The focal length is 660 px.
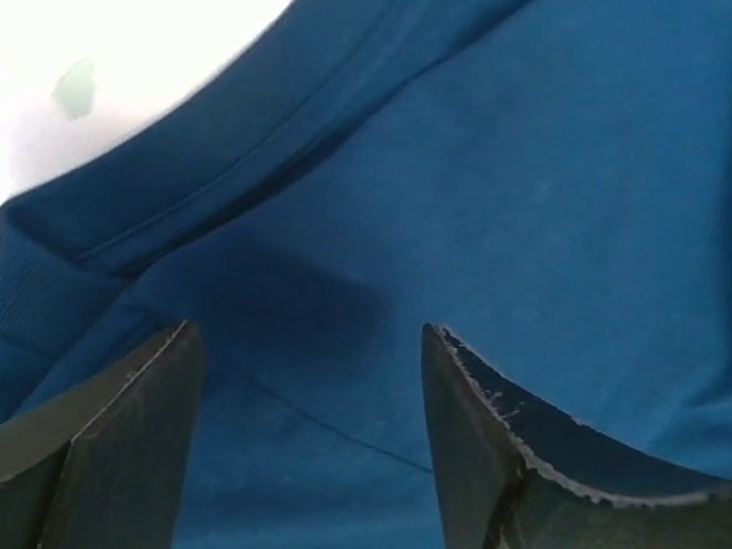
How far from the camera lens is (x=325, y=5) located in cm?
14.1

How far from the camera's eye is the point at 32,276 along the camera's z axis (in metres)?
0.14

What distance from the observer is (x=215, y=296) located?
0.504ft

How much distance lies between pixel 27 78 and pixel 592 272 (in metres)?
0.15

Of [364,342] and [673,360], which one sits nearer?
[364,342]

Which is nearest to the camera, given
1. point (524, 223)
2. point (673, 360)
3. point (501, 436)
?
point (501, 436)

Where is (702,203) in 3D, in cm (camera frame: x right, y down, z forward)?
(10.0, -2.1, 19.8)

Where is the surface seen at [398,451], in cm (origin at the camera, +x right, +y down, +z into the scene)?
(0.9, 4.9, 18.8)

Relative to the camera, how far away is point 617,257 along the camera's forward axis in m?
0.19

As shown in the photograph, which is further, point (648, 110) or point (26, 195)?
point (648, 110)

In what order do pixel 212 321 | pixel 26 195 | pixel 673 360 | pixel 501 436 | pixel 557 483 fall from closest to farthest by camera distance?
pixel 557 483
pixel 501 436
pixel 26 195
pixel 212 321
pixel 673 360

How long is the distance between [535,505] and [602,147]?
0.428 feet

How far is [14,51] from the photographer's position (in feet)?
0.41

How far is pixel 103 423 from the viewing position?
0.09 m

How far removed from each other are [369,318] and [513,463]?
0.09 metres

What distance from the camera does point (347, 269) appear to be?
161 millimetres

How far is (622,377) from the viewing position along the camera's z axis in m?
0.21

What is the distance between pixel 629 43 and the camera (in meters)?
0.17

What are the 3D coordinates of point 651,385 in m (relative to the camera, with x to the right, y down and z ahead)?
(0.089, 0.035, 0.211)

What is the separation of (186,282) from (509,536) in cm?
9.6

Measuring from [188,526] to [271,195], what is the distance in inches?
3.44

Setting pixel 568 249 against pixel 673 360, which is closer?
pixel 568 249
